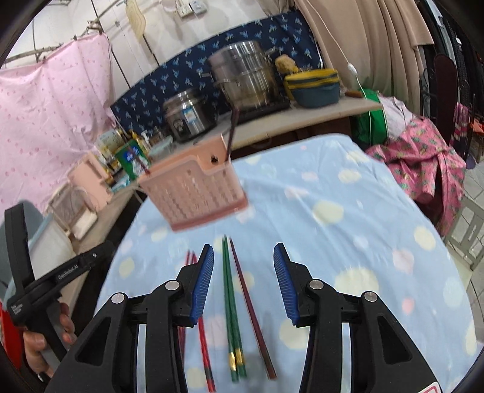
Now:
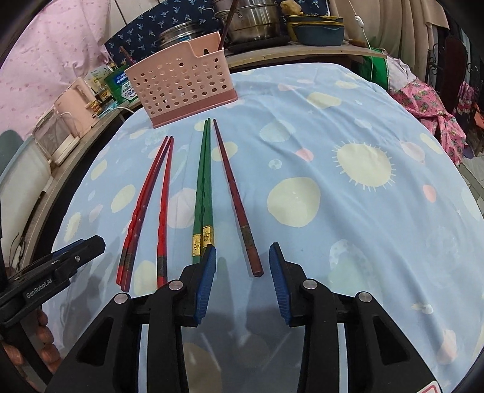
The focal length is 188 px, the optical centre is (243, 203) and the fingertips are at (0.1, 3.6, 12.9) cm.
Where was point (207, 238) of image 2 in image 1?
[239, 357]
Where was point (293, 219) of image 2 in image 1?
[298, 343]
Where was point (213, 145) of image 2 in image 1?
[233, 272]
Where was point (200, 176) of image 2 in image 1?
[227, 306]
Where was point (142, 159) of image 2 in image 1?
[170, 271]
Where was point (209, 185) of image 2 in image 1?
[235, 316]
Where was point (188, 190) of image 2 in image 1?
[219, 317]
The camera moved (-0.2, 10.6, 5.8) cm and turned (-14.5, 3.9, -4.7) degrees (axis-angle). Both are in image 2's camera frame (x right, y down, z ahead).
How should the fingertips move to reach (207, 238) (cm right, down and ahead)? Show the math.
Same point in image 1: (239, 357)
Lens distortion: too large to triangulate
Depth ≈ 14.6 cm
Right of the camera = (x − centre x) × depth / focal length = (207 − 243) × 14.6 / 188 = -2.8 cm
Down from the camera = (y − centre y) × depth / focal length = (238 − 203) × 14.6 / 188 = 2.7 cm
From the fingertips = (right, down, depth) − fingertips = (-2.8, 2.7, 14.6) − (0.1, 3.6, 12.9) = (-2.9, -0.9, 1.7) cm
Would the fingertips close on that exact spot? no
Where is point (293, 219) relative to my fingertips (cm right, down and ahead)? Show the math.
Same point in image 1: (298, 343)
Lens distortion: too large to triangulate
Depth ≈ 14.1 cm
Right of the camera = (x − centre x) × depth / focal length = (293 − 243) × 14.1 / 188 = 3.8 cm
Down from the camera = (y − centre y) × depth / focal length = (219 − 203) × 14.1 / 188 = 1.2 cm
From the fingertips = (right, down, depth) − fingertips = (3.8, 1.2, 14.1) − (0.1, 3.6, 12.9) = (3.7, -2.4, 1.2) cm
Would the fingertips close on that exact spot? no
